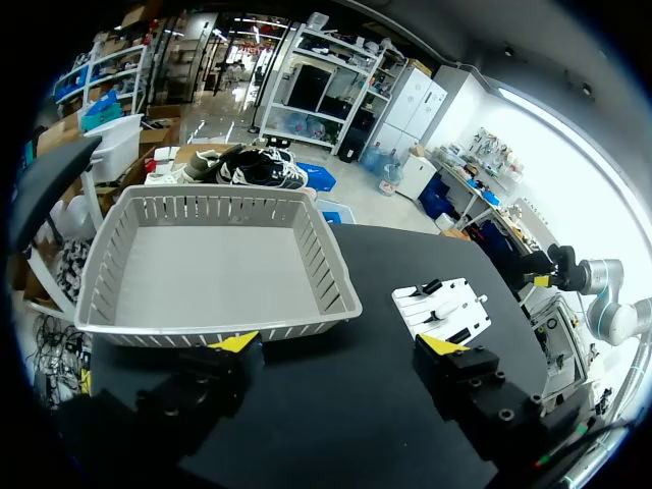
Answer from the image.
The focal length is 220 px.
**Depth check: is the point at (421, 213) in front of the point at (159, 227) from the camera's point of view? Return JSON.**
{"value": false}

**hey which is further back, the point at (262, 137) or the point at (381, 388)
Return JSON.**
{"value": "point at (262, 137)"}

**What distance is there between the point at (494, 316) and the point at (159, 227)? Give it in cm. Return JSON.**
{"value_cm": 83.7}

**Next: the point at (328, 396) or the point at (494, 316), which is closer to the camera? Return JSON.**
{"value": "point at (328, 396)"}

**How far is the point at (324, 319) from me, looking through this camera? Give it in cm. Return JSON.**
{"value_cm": 22.3}

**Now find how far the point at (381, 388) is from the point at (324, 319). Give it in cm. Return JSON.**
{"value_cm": 14.5}

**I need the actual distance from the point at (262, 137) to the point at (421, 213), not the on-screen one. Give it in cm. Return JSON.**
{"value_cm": 249.3}

